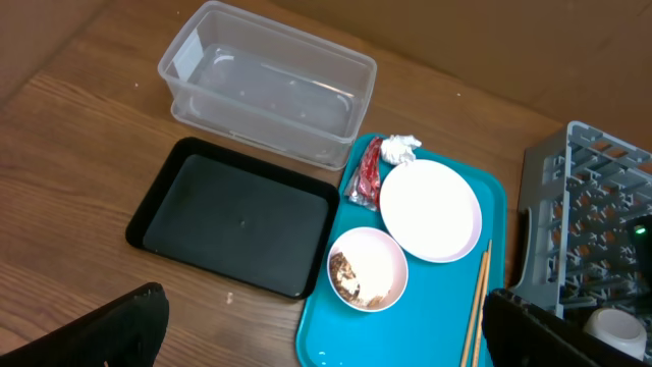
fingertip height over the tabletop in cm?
about 41 centimetres
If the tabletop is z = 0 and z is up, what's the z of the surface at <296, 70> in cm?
about 2 centimetres
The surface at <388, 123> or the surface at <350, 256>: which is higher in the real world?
the surface at <350, 256>
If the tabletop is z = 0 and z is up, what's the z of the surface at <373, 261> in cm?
about 2 centimetres
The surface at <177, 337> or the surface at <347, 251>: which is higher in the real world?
the surface at <347, 251>
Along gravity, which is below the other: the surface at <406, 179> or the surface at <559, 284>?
the surface at <406, 179>
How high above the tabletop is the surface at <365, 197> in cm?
about 2 centimetres
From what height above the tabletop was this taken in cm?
about 51 centimetres
